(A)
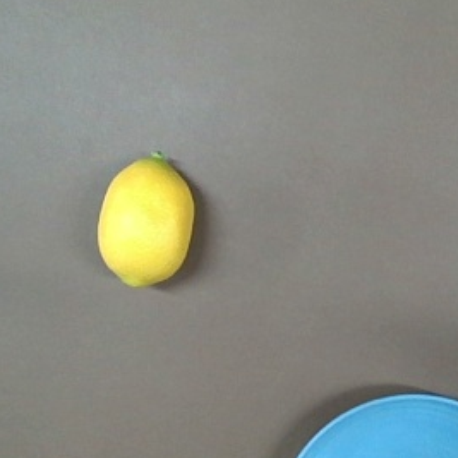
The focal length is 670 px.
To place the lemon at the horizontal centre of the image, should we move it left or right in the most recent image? Right
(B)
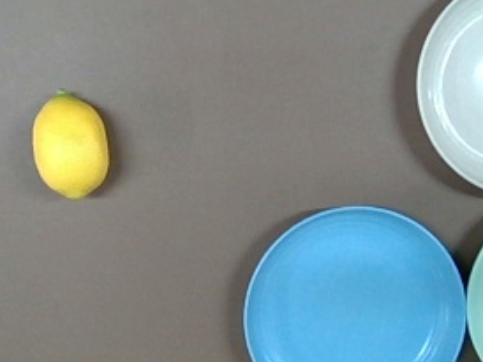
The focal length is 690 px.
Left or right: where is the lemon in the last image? Left
